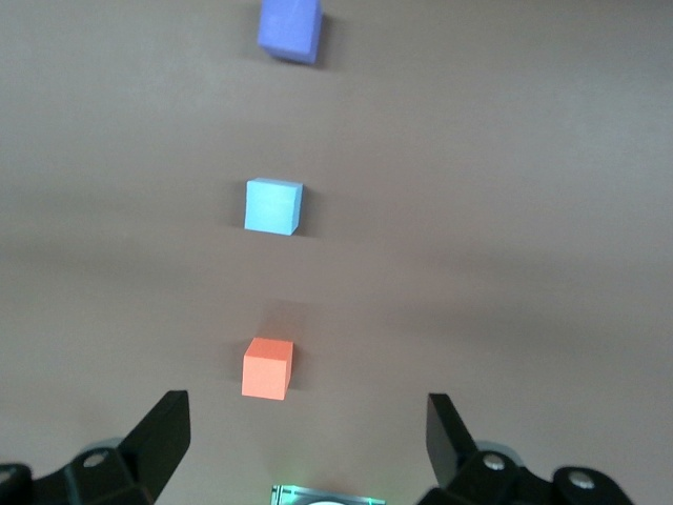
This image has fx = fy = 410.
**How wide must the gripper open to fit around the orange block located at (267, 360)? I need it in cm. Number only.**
6.8

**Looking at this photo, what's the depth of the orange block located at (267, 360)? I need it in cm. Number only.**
56.4

